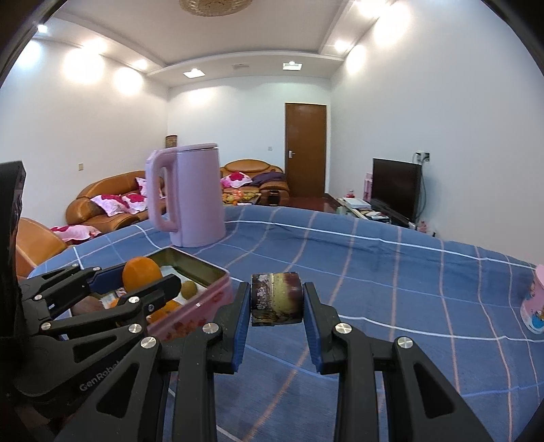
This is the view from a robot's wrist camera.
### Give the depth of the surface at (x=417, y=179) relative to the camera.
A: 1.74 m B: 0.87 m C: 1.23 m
C

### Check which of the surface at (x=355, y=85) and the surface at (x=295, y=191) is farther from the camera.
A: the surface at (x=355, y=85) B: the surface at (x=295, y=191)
B

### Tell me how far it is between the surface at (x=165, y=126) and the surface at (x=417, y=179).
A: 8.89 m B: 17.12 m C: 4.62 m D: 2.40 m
C

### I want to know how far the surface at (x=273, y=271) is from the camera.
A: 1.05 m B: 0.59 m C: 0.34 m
C

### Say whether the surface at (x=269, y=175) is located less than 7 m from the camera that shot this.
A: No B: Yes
B

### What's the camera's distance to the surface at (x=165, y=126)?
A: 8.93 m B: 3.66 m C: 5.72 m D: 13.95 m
B

